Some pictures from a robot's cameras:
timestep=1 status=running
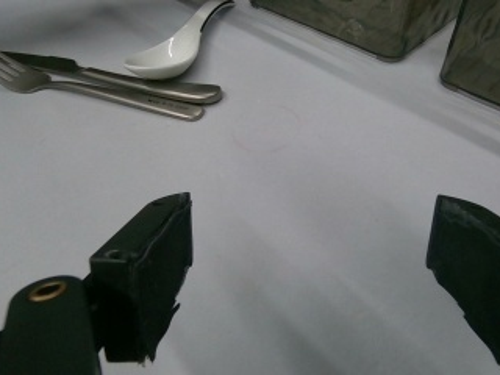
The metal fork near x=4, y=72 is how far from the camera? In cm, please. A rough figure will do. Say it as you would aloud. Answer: twenty-six centimetres
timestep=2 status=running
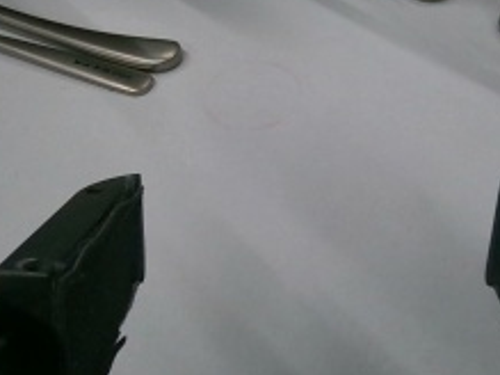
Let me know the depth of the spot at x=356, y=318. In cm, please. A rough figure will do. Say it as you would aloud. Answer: fourteen centimetres
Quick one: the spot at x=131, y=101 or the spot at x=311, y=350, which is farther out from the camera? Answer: the spot at x=131, y=101
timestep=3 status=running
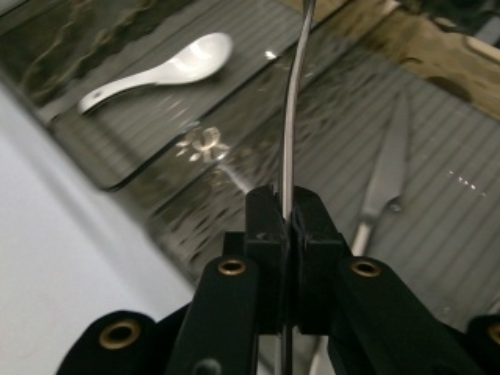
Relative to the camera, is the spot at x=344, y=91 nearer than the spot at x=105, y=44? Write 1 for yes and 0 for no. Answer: 1
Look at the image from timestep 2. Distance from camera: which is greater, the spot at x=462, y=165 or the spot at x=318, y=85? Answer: the spot at x=318, y=85
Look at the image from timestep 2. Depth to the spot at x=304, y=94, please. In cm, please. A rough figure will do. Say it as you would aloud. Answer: nineteen centimetres
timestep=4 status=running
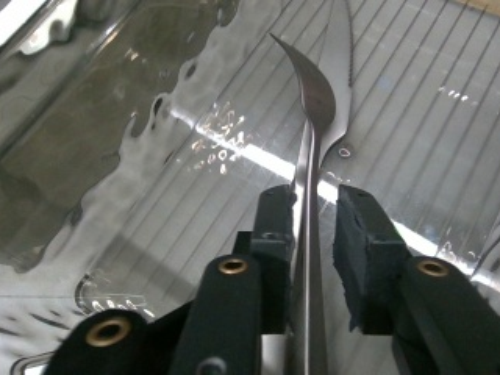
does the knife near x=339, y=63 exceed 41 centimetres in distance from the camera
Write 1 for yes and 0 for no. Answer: 0
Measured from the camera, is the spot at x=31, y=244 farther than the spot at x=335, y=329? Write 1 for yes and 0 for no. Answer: 1
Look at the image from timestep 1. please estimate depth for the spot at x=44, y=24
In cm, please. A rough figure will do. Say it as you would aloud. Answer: thirty-two centimetres
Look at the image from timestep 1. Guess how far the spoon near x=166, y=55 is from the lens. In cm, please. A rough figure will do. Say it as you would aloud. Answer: twenty-five centimetres
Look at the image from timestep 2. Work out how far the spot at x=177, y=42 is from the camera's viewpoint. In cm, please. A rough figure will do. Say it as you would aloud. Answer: twenty-one centimetres
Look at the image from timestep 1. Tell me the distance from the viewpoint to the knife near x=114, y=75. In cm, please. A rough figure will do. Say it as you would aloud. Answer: twenty-four centimetres
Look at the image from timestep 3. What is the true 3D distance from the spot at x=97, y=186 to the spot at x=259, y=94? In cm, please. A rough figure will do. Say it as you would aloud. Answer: fifteen centimetres
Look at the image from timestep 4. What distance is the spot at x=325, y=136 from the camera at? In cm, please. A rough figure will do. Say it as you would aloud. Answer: seventeen centimetres
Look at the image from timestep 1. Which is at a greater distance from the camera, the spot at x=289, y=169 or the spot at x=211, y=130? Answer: the spot at x=211, y=130
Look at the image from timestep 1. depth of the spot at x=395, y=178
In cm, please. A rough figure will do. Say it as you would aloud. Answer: sixteen centimetres
